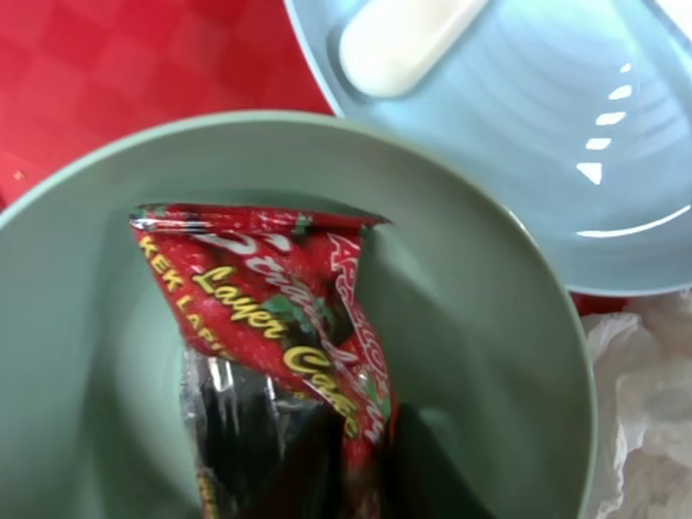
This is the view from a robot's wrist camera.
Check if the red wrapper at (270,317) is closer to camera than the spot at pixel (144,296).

yes

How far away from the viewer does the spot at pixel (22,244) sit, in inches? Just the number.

3

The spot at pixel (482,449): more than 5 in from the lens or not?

no

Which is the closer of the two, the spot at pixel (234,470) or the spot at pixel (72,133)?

spot at pixel (234,470)

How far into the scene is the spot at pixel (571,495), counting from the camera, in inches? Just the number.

3

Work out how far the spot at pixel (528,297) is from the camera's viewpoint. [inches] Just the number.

3

